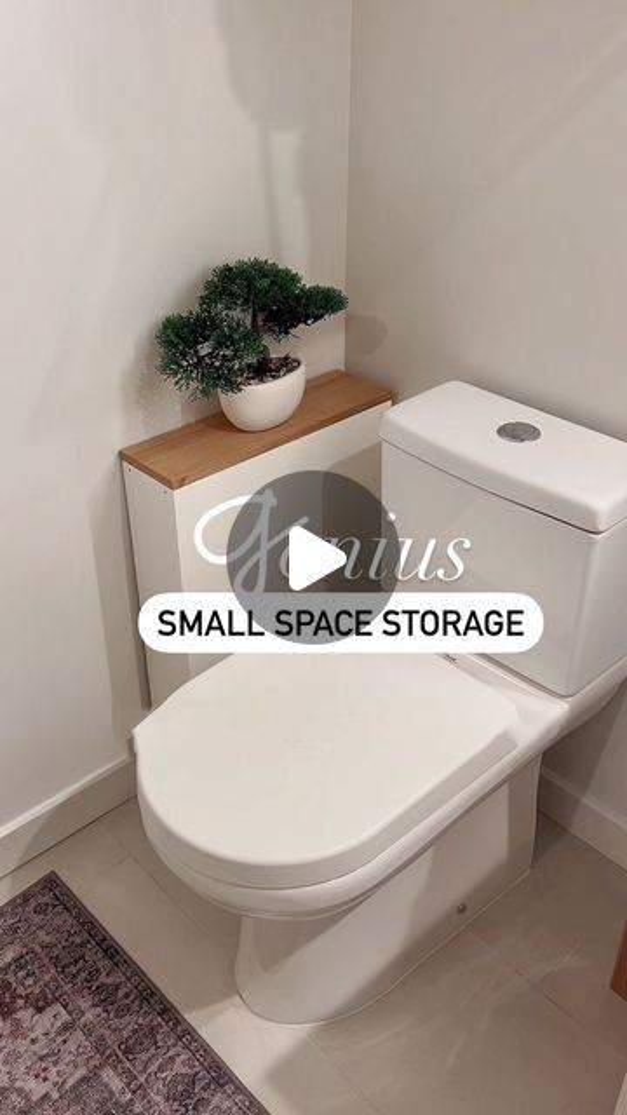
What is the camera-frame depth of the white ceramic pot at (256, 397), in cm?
152.9
